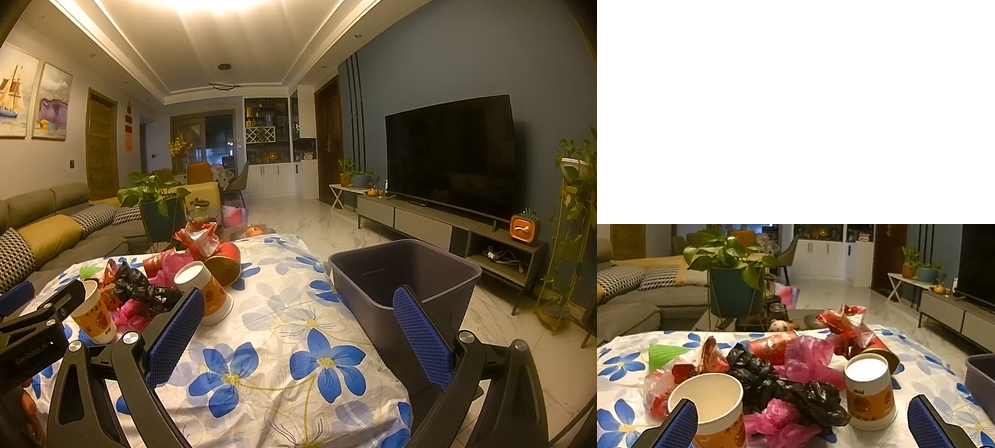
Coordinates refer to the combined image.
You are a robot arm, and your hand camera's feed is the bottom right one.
Input: How much jaw opening does the upside-down paper cup at [870, 394] require? Tell me briefly.
Output: 5.7 centimeters wide.
